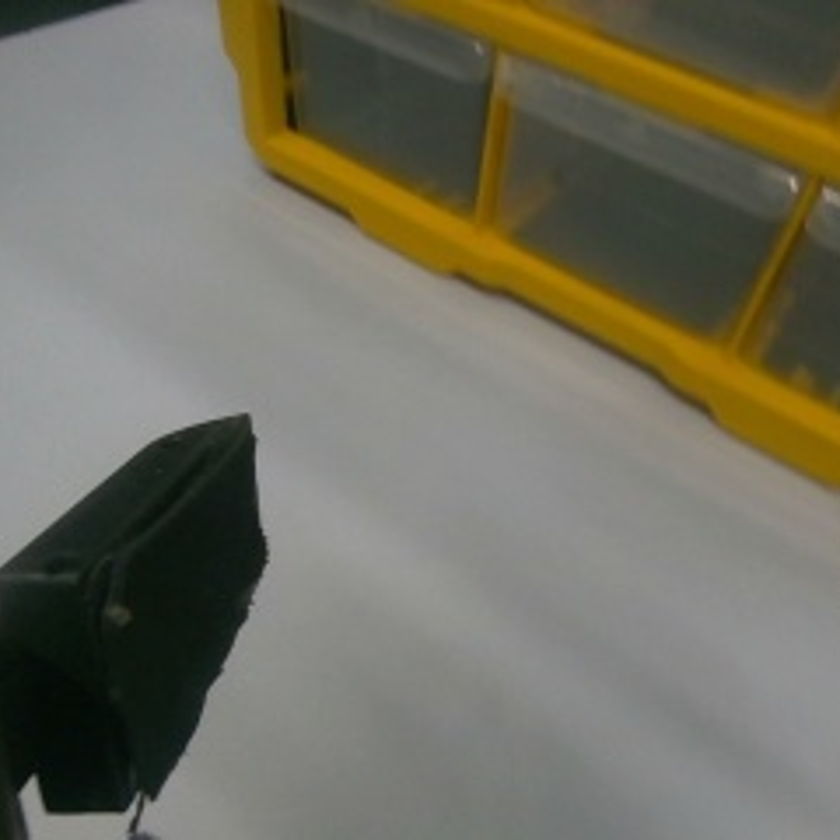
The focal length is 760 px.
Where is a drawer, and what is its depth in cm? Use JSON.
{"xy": [638, 201], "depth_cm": 28.2}
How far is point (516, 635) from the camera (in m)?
0.24
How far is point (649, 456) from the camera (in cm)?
29.2
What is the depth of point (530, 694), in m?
0.23
